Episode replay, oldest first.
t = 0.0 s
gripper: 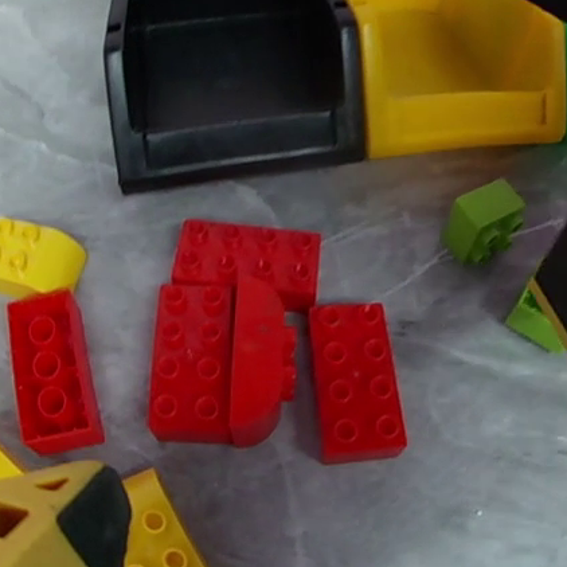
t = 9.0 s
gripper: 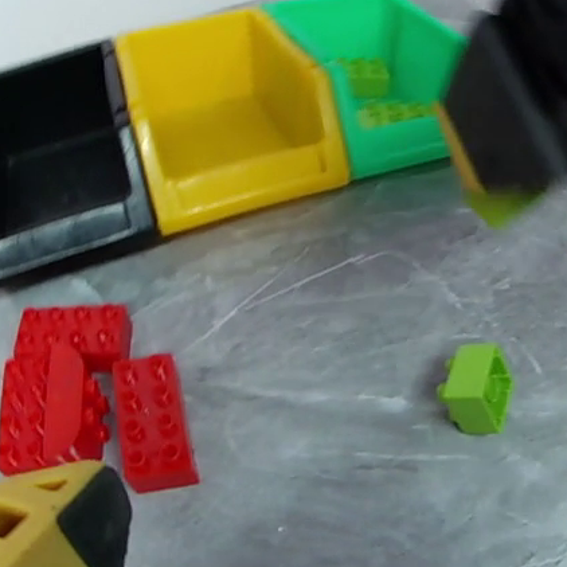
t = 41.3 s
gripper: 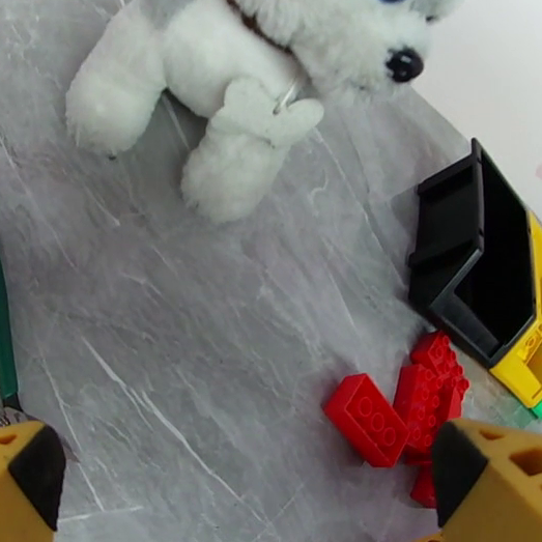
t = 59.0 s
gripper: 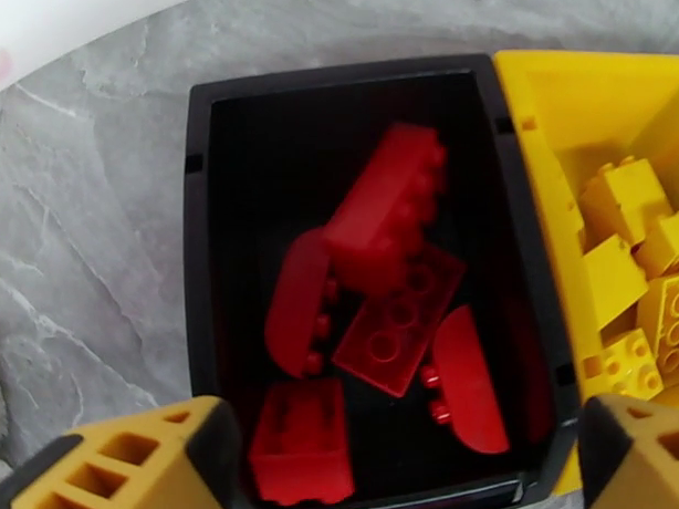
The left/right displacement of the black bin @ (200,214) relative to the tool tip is 7.1 centimetres to the left.
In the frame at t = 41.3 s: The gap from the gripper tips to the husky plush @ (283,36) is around 14.6 centimetres.
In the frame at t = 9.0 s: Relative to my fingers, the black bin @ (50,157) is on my left.
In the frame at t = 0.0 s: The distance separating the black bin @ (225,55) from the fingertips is 31.5 centimetres.
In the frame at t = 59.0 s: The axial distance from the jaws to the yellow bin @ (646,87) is 14.4 centimetres.
